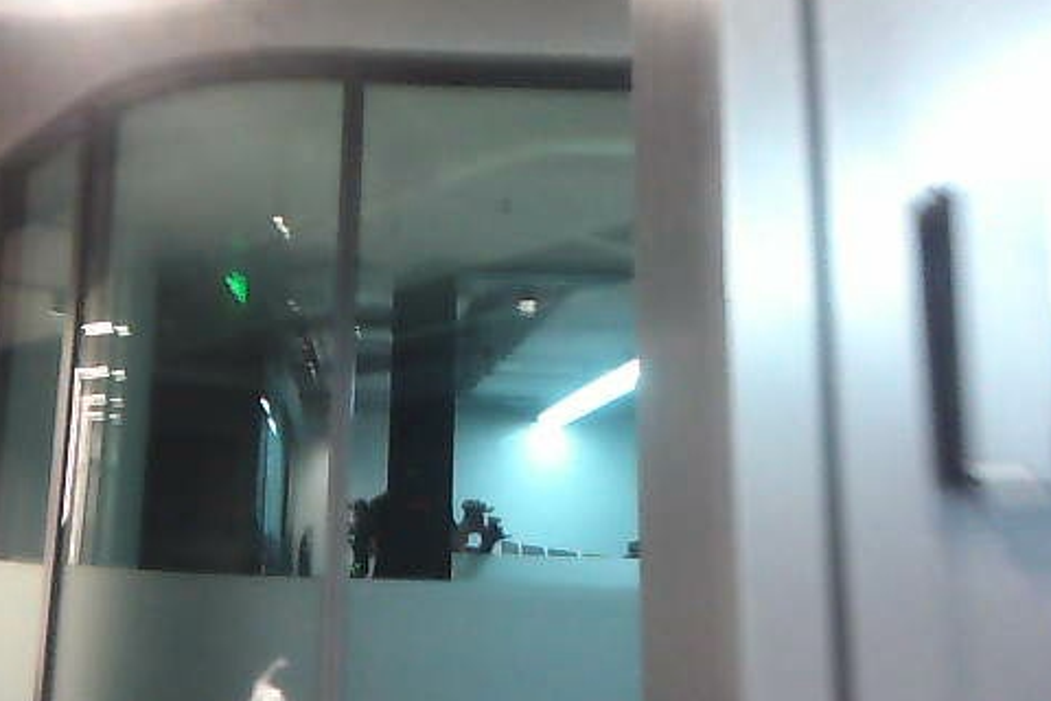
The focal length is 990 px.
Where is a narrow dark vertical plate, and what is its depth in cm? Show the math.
Pixel: (942, 342)
Edges: (932, 191), (956, 490)
Span in the image = sqrt((956 - 932)^2 + (490 - 191)^2) = 300 px
True span ≈ 8.4 cm
Depth = focal length * true span / span in the image = 990 * 8.4 / 300 = 27.7 cm
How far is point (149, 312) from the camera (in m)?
2.773
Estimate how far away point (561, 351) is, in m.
2.579
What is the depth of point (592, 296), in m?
2.576
